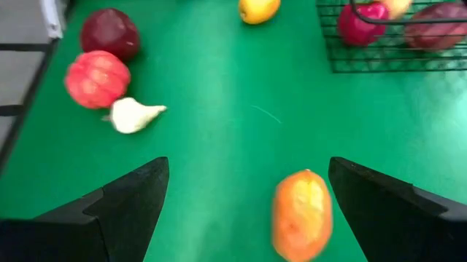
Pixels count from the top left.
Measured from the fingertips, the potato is 140mm away.
